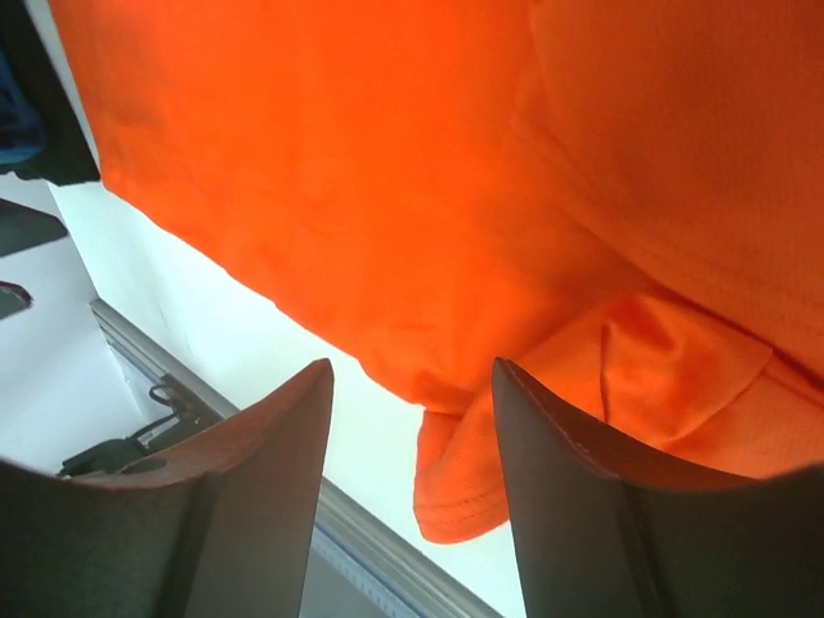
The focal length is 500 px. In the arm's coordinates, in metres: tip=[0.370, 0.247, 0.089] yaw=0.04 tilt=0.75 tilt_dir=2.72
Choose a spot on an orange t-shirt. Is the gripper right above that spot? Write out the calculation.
Orange t-shirt: pixel (568, 187)
Where the gripper would land: (525, 285)
Offset right in the picture ≈ 0.014 m
Offset up in the picture ≈ 0.043 m
Picture right, in the arm's axes = (cos(yaw), sin(yaw)) = (cos(0.04), sin(0.04)) = (0.999, 0.040)
Picture up, in the arm's axes = (-sin(yaw), cos(yaw)) = (-0.040, 0.999)
Move = offset right × picture right + offset up × picture up = 0.014 × (0.999, 0.040) + 0.043 × (-0.040, 0.999) = (0.012, 0.044) m
New position = tip + move = (0.370, 0.247) + (0.012, 0.044) = (0.382, 0.291) m
Length of the move = √(0.012² + 0.044²) = 0.046 m
Lined up (within 0.02 m)? 0.046 ≥ 0.02, so no
